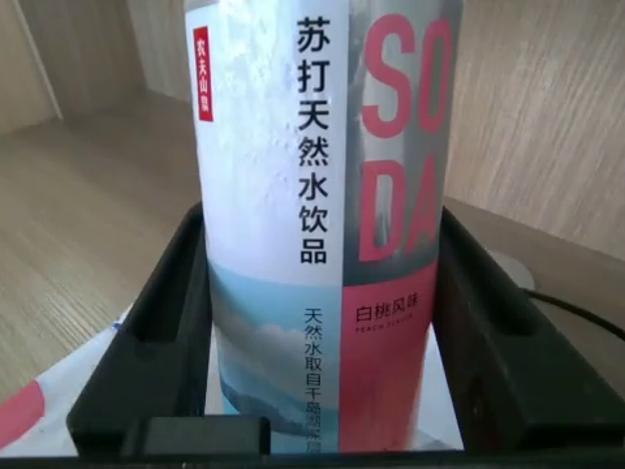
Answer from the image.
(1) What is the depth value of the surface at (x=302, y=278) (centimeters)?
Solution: 8.1 centimeters
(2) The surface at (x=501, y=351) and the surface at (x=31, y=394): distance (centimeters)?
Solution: 15.3 centimeters
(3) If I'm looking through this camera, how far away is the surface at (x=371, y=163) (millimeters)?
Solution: 75 millimeters
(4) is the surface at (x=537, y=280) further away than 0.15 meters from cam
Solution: yes
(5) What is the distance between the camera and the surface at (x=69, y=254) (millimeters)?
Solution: 348 millimeters
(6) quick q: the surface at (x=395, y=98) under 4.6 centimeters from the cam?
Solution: no
